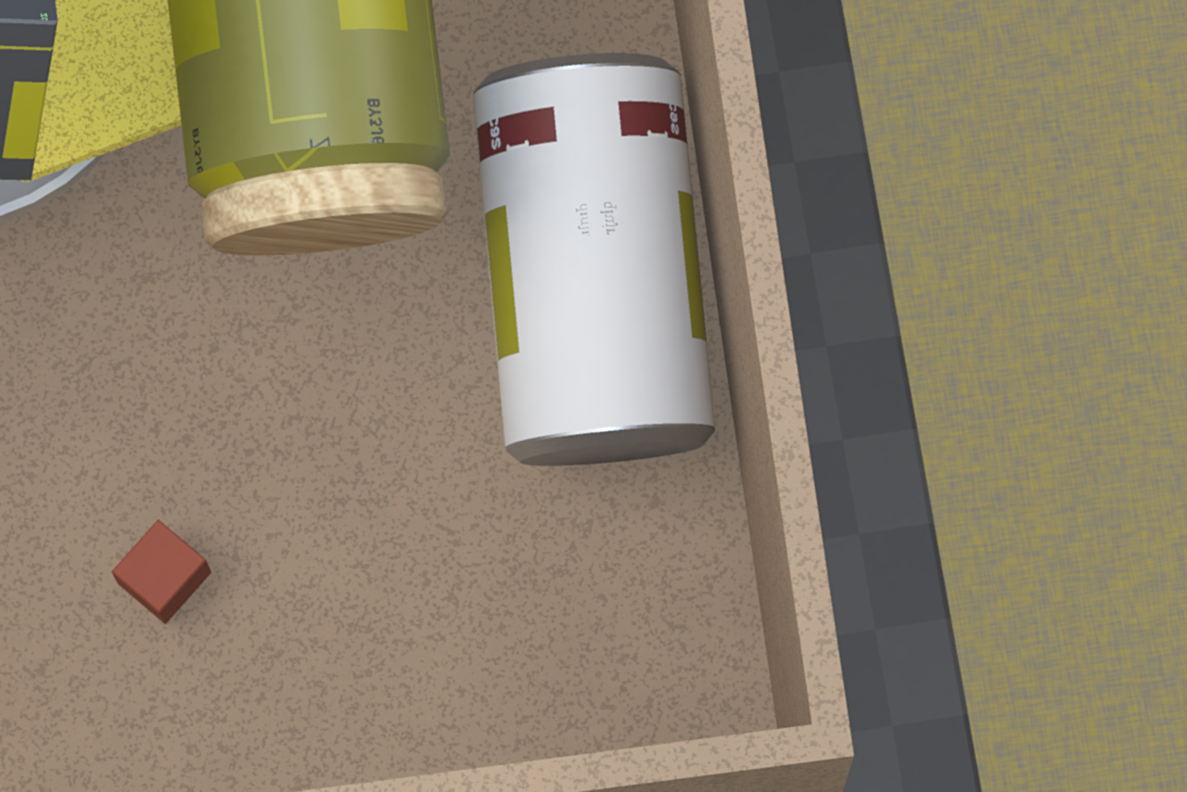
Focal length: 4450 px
is point (991, 460) nearer to camera compared to the can at (593, 260)
True or false?
False.
What's the distance between the block at (161, 571) and the can at (593, 260) (m)? Reply in plain English.
0.17 meters or so.
Please report the distance between the lens and the jar at (311, 121). Measure in m. Reply in plain English.
That's 1.31 meters.
Compared with point (184, 207), is point (1019, 587) closer to the camera? True or false?
False.
what is distance of the block at (161, 571) to the camera
Measure in m. Reply in plain English.
1.40 meters.
I'm checking: point (344, 320) further than 3 meters from the camera? True or false?
False.
I'm checking: point (448, 232) further than 3 meters from the camera? True or false?
False.
How far away does point (592, 140) sit from the point where this was shot (m)? Reply in plain English.
It's roughly 1.37 meters from the lens.
